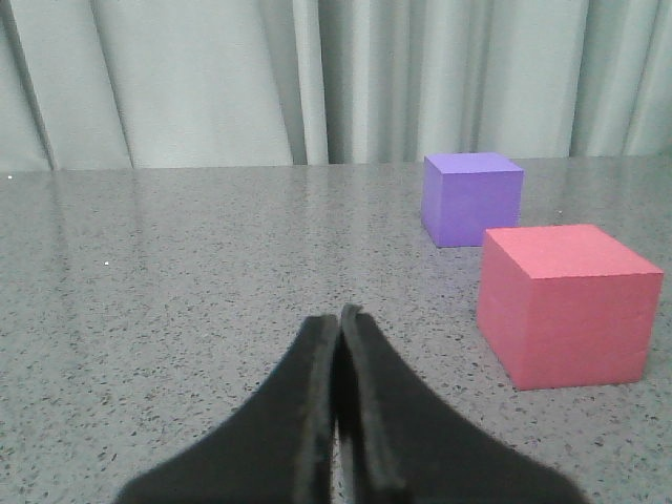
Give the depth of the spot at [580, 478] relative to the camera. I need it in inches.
8 in.

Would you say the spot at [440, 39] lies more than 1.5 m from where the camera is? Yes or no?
No.

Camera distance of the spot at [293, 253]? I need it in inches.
16 in.

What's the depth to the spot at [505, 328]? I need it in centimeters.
26 cm.

